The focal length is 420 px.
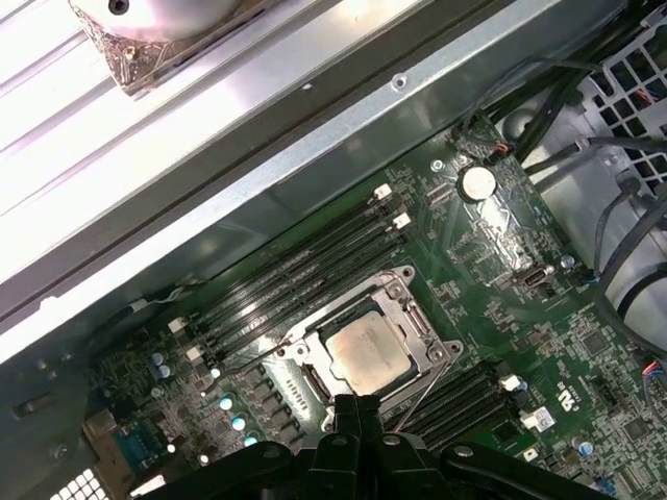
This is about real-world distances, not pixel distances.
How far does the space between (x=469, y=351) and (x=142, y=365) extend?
0.682 feet

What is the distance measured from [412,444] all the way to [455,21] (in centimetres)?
11.5

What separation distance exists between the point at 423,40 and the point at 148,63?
0.239 m

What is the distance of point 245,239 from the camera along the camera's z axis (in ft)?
0.774

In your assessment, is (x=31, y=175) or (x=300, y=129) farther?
(x=31, y=175)

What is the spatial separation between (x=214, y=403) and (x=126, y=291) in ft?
0.362

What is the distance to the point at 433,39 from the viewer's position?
4.37 inches

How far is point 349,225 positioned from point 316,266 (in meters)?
0.033

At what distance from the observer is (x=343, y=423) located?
0.436 ft

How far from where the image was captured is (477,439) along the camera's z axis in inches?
9.65

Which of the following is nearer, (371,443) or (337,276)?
(371,443)

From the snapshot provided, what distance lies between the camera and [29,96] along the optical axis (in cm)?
29.4

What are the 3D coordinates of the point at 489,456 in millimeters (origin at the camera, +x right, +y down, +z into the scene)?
(40, 52, 105)

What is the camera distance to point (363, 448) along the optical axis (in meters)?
0.115

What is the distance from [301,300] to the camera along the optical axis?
0.259 m

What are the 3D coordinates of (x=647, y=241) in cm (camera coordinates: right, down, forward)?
(20.7, -0.9, 26.7)

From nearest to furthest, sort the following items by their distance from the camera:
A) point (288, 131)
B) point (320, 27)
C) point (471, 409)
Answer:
1. point (288, 131)
2. point (471, 409)
3. point (320, 27)

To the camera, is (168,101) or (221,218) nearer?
(221,218)

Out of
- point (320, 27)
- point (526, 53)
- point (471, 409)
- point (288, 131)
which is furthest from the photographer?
point (320, 27)

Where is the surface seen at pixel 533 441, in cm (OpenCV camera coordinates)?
(11.0, 10.1, 22.3)

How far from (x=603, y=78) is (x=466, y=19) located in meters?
0.185

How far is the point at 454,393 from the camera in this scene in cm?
25.5

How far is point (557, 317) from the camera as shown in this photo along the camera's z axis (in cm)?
25.5
